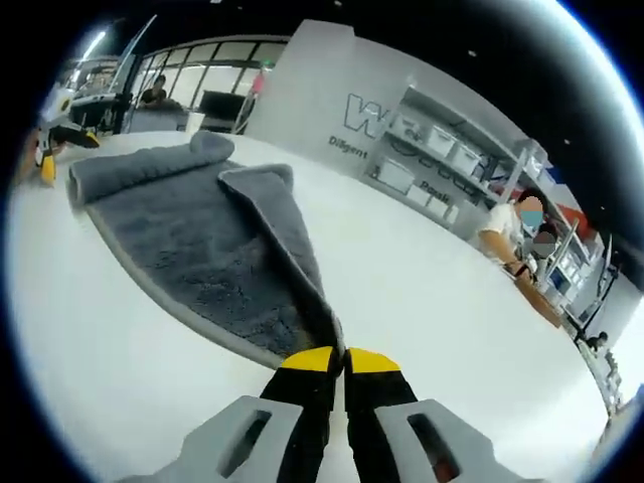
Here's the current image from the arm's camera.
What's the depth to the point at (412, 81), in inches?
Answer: 58.2
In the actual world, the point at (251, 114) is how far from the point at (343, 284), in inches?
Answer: 113.2
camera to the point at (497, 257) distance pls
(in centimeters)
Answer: 108.2
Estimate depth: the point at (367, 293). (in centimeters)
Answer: 20.9
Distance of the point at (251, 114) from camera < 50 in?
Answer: no
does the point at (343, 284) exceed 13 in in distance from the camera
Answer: no
